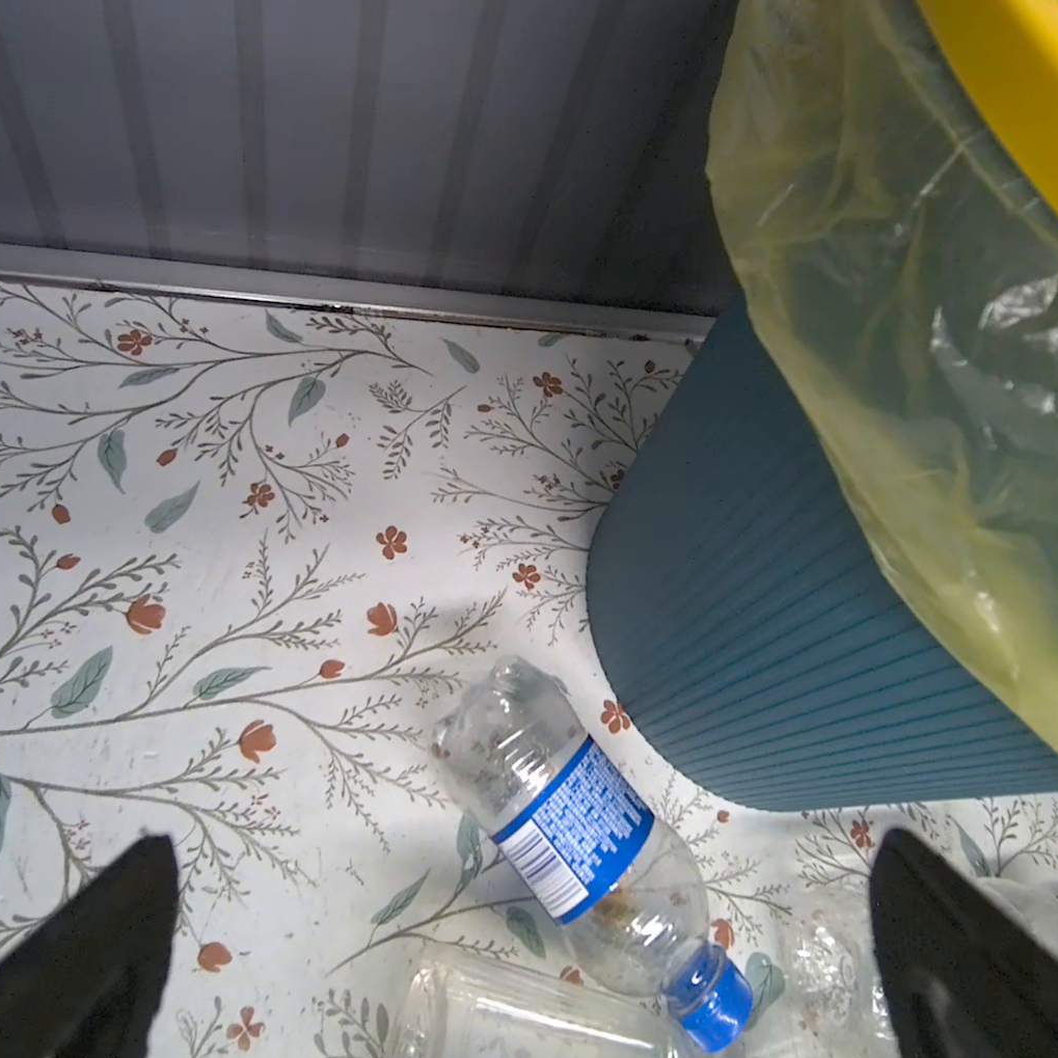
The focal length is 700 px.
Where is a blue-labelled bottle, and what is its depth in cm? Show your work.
Position in the image: (606, 865)
Edges: (542, 907), (658, 819)
Size in pixels = √((658 - 542)² + (907 - 819)²) = 146 px
True size ≈ 5.5 cm
Depth = focal length · true size / size in pixels = 700 · 5.5 / 146 = 26.4 cm
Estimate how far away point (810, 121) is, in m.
0.154
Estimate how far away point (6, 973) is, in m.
0.069
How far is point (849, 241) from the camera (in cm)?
14.0
